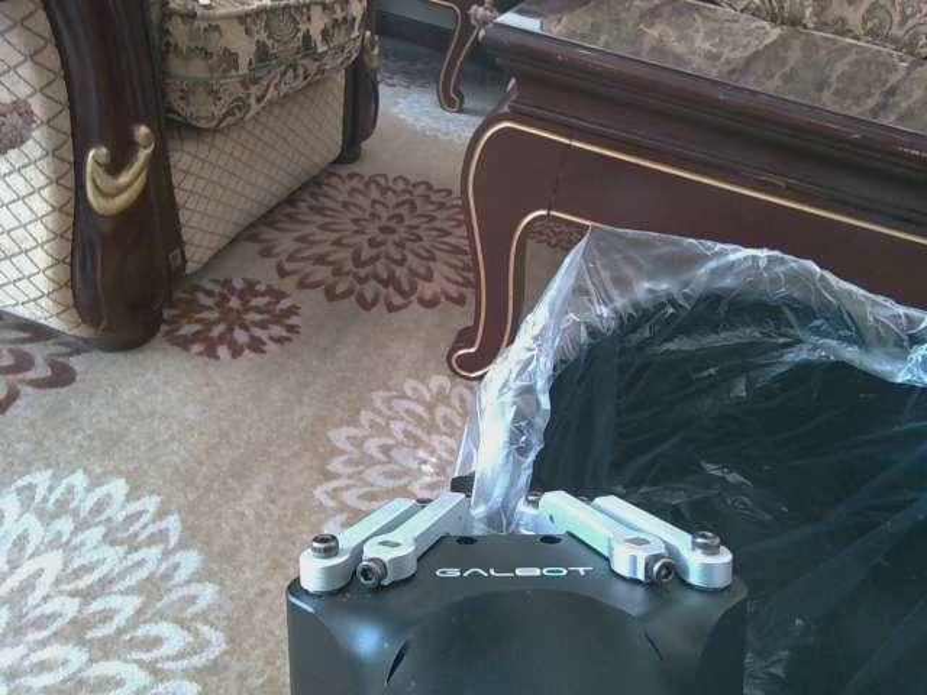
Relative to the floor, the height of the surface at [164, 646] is 0 cm.
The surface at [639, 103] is 47 cm above the floor.
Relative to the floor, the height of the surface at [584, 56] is 50 cm.
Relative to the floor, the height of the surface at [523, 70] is 47 cm.
